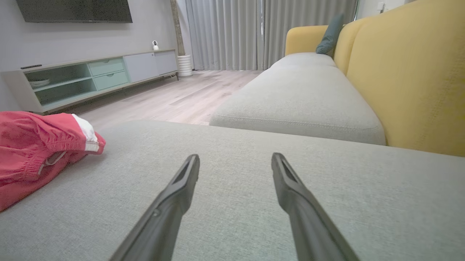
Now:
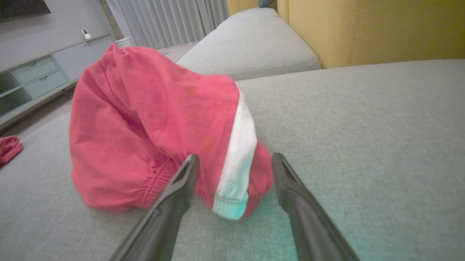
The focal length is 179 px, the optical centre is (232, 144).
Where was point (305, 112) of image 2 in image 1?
[393, 211]
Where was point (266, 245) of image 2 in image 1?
out of view
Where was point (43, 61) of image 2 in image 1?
[115, 60]
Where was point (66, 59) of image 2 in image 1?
[133, 63]
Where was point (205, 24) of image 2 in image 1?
[258, 57]
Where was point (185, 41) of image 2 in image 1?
[237, 68]
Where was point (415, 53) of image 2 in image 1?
out of view
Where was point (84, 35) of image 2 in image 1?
[153, 46]
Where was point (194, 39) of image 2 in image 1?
[245, 68]
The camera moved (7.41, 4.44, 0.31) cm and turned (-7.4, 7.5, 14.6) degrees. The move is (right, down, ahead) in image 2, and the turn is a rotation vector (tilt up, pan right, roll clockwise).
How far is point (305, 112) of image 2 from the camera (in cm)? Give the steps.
In image 1: (393, 211)
Lens distortion: too large to triangulate
Depth: about 21.9 cm
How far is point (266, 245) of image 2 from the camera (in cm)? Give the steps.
In image 1: out of view, so can't triangulate
Depth: about 12.2 cm
